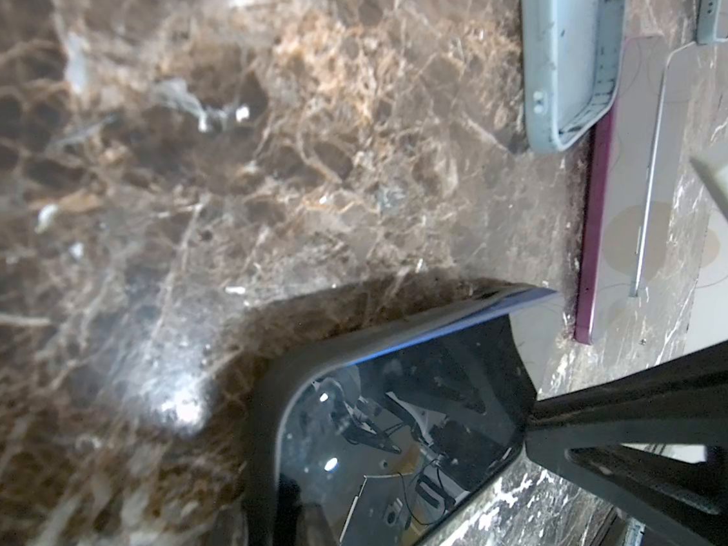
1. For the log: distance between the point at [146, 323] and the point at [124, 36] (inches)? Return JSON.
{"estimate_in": 1.7}
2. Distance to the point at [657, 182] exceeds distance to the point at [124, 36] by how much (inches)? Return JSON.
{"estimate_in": 10.3}
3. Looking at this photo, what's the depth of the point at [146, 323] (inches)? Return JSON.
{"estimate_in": 2.8}
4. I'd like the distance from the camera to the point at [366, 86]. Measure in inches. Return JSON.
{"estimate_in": 4.3}
